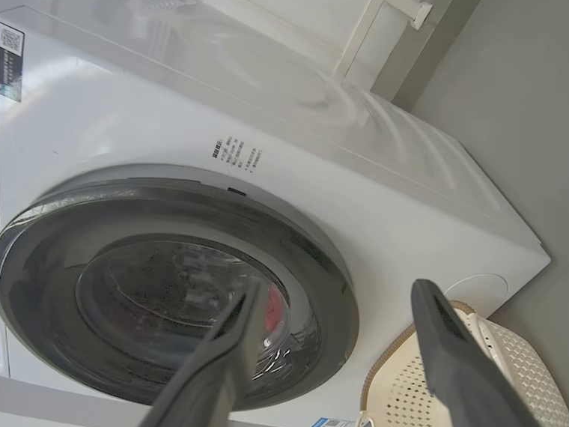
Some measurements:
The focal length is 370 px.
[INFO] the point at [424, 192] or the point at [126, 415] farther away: the point at [126, 415]
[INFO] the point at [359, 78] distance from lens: 47.2 in
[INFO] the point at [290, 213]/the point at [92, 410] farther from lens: the point at [92, 410]
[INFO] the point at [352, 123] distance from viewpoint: 20.7 in
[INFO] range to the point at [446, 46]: 40.6 in
